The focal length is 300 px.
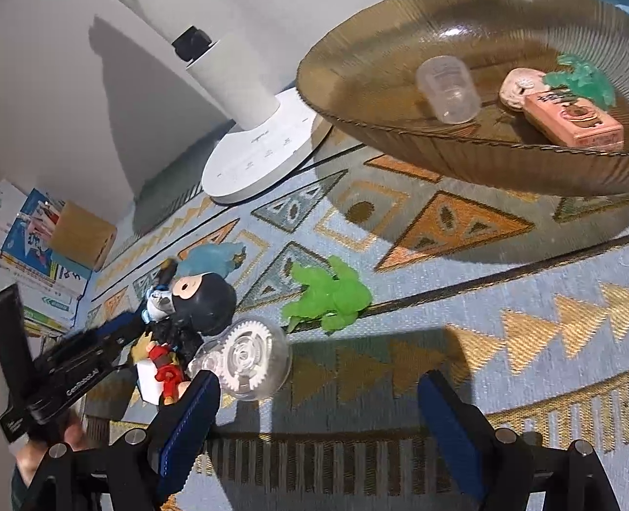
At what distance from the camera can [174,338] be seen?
6.96 inches

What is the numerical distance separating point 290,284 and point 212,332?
0.061m

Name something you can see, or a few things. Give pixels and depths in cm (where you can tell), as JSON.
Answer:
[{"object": "green soft toy", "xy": [329, 297], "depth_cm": 15.5}, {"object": "clear plastic gear case", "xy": [249, 355]}, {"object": "clear cup", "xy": [449, 90]}, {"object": "pink box", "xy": [573, 119]}, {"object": "cardboard box", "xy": [81, 234], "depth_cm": 41.4}, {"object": "black-headed figurine", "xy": [202, 301], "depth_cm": 17.1}]

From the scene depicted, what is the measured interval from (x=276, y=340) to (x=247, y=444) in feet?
0.207

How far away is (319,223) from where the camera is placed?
0.195m

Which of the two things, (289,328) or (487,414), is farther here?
(289,328)

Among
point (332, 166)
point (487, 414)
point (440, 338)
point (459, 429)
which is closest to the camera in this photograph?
point (459, 429)

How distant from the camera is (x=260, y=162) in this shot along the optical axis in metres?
0.246

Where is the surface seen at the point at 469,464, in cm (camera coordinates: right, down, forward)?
(4.3, 5.5, 5.9)

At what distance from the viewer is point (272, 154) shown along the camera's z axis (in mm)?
243

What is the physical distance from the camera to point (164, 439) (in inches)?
2.60

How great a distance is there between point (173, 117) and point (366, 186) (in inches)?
12.57

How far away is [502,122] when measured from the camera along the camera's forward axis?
157mm

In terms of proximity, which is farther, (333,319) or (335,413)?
(333,319)

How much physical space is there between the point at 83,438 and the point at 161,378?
0.155 m

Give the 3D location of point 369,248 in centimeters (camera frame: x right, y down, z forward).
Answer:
(3.0, -0.4, 16.5)

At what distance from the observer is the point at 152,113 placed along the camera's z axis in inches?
13.51

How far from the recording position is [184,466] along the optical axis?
0.223ft
